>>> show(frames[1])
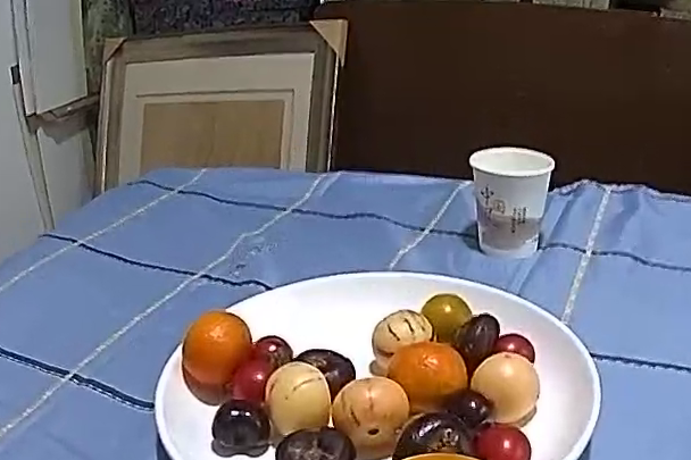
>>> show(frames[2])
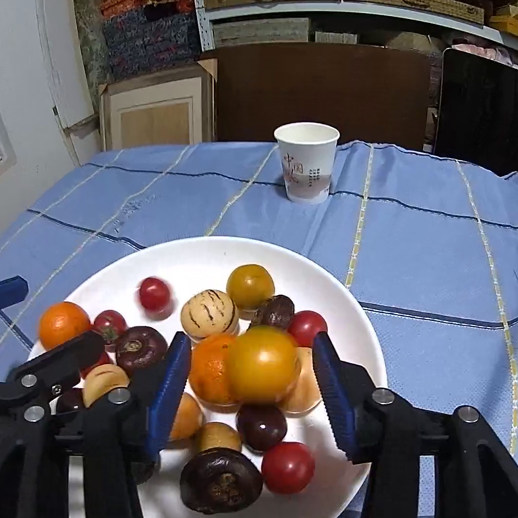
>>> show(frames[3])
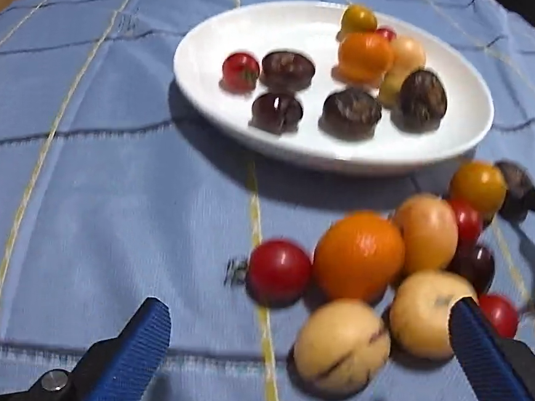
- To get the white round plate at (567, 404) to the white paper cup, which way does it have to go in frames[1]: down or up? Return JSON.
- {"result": "up"}
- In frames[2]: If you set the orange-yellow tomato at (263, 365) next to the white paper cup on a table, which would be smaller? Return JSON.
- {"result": "orange-yellow tomato"}
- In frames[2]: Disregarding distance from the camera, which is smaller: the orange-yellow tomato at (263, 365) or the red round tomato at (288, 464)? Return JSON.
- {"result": "red round tomato"}
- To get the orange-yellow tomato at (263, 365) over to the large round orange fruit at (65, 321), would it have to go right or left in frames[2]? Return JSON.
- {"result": "left"}
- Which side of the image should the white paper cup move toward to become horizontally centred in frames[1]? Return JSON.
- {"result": "left"}
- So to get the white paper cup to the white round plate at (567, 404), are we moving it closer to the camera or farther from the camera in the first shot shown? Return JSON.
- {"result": "closer"}
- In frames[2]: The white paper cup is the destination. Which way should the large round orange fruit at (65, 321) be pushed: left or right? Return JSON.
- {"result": "right"}
